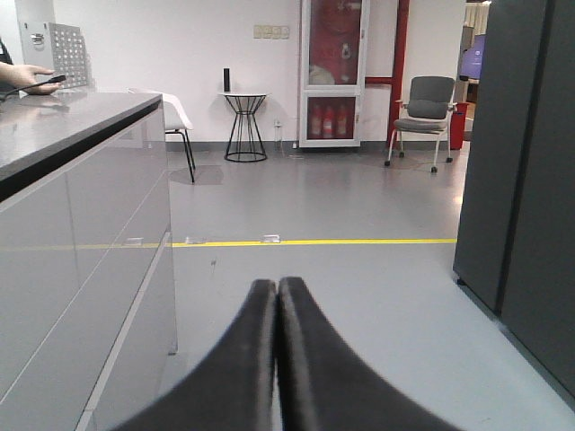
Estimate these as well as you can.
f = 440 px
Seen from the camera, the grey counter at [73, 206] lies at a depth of 66.6 centimetres.
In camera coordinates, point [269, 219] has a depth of 300.8 centimetres.
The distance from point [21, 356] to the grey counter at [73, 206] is 22.9 centimetres.
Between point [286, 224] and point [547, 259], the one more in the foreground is point [547, 259].
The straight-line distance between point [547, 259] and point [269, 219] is 178.5 centimetres.
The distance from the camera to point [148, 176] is 115.5 centimetres.
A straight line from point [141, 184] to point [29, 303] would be 57.8 centimetres long.
